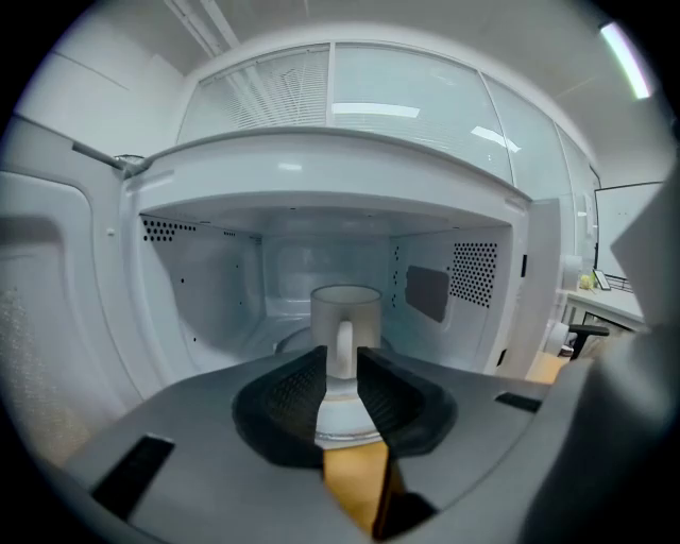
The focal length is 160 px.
> What's farther from the viewpoint: the spot at pixel 266,269 or the cup at 344,315?
the spot at pixel 266,269
> Estimate the distance from the camera to the spot at pixel 311,283.
35.6 cm
> What is the Euclidean distance between the spot at pixel 311,283 and the spot at pixel 266,269?
10.6 cm
> Estimate the distance from the camera to the spot at pixel 404,163.
7.3 cm
